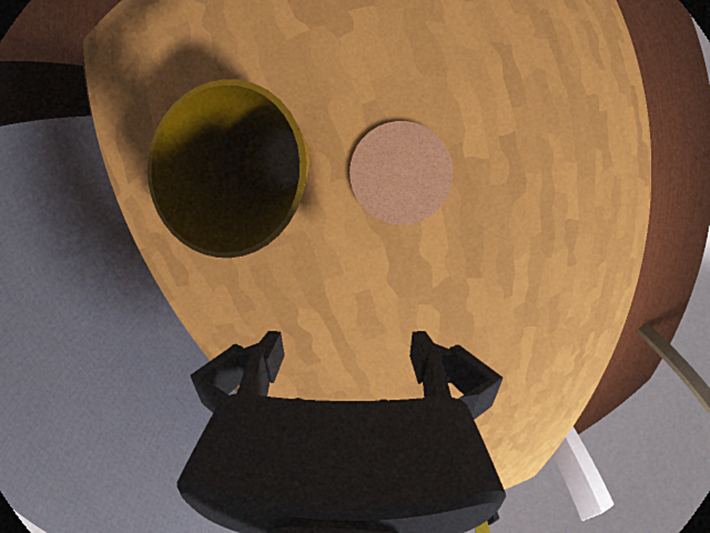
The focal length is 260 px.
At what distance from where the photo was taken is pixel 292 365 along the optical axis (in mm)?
308

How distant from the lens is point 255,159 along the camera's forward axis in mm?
200

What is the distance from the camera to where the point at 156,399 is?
35.2 cm

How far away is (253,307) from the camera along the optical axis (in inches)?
10.57

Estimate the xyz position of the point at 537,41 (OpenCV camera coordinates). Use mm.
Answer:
(187, -231, 148)

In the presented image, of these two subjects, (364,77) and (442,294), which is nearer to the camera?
(364,77)

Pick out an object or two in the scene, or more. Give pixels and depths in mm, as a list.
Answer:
- cup [227,168]: 178 mm
- coaster [401,172]: 210 mm

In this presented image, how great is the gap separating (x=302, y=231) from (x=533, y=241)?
0.814 ft

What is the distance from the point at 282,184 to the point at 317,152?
4.1 centimetres

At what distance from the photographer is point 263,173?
0.676 ft

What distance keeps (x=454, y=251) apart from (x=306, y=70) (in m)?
0.217

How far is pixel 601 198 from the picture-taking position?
22.1cm

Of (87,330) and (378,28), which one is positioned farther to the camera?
(87,330)

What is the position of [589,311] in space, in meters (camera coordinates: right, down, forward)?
(0.382, 0.073, 0.299)

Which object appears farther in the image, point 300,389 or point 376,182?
point 300,389

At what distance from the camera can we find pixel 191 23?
0.136 metres

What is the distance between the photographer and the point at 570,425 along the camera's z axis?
515 mm

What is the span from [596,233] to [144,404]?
2.520ft
